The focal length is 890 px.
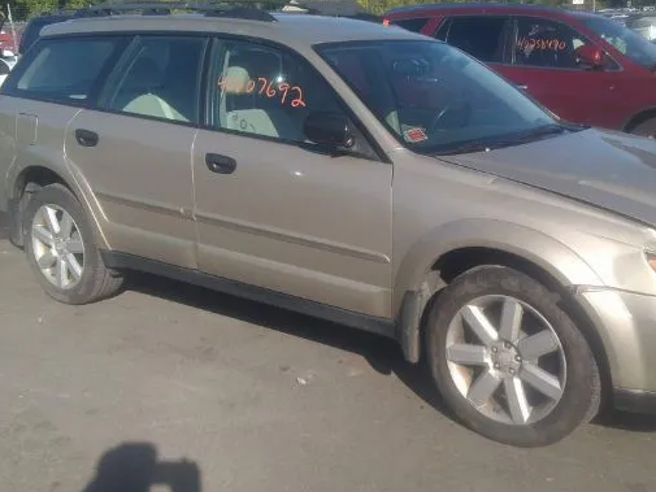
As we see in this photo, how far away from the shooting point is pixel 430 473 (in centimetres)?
351

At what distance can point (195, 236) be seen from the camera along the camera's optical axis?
4777mm

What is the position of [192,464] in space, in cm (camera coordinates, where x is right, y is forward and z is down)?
(-54, 367, 88)

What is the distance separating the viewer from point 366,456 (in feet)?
12.1

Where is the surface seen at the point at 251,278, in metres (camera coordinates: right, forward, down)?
(-0.39, 4.59, 0.16)

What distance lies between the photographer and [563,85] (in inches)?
332

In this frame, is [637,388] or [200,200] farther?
[200,200]

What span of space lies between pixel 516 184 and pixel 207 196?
1.73 meters

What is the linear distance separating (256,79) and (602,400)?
237 centimetres

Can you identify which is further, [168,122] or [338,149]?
[168,122]

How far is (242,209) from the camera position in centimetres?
451

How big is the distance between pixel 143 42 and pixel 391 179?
2.01m

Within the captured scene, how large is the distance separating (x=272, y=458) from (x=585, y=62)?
19.5ft

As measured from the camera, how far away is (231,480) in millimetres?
3523

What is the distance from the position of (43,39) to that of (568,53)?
4.89m

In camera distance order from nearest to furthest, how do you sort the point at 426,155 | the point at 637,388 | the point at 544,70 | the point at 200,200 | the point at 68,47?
the point at 637,388
the point at 426,155
the point at 200,200
the point at 68,47
the point at 544,70

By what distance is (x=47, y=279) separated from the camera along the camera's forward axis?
19.0ft

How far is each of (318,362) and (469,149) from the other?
54.2 inches

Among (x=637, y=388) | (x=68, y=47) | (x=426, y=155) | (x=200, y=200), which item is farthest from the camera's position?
(x=68, y=47)

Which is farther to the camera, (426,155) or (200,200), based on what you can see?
(200,200)

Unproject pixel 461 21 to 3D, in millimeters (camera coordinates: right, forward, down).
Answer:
(1358, 8993, -2280)

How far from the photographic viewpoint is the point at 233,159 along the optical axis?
4.50 m

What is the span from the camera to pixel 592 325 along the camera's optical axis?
332cm
